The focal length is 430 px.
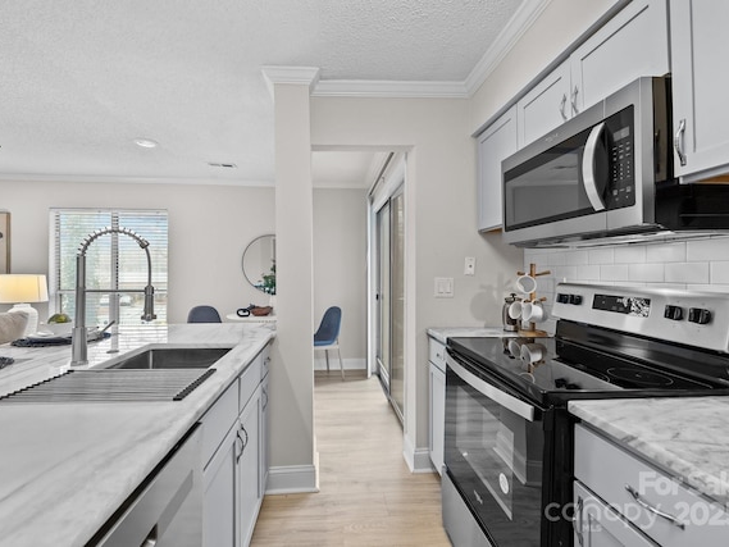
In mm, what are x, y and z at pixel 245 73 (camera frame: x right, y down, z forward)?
(-682, -1143, 2438)

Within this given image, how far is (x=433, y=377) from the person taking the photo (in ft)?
8.01

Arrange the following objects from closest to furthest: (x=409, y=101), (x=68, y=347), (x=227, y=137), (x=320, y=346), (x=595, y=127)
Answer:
(x=595, y=127) < (x=68, y=347) < (x=409, y=101) < (x=227, y=137) < (x=320, y=346)

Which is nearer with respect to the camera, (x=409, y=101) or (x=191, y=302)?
(x=409, y=101)

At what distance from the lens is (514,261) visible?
8.55 feet

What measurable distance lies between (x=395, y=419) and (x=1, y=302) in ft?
14.7

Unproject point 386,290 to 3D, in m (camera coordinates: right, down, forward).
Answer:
(0.22, 0.17, 4.33)

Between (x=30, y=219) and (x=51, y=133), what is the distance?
2.04 metres

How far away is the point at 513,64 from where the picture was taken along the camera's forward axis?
6.74 feet

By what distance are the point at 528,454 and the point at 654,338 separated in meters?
0.61

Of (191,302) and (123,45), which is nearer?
(123,45)

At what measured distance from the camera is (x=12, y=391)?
1133 mm

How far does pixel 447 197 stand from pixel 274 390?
1507 mm

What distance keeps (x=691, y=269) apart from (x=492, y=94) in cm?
136

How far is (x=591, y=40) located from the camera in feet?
4.92

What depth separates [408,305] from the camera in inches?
108

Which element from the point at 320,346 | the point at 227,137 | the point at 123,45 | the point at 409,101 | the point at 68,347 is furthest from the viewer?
the point at 320,346

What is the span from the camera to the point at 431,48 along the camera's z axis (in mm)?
2163

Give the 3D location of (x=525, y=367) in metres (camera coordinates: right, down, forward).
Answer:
(0.54, 0.31, 1.43)

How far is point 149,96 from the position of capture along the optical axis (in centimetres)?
275

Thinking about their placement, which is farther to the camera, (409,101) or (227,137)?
(227,137)

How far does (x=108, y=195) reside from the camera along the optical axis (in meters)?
5.15

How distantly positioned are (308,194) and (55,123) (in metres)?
2.36
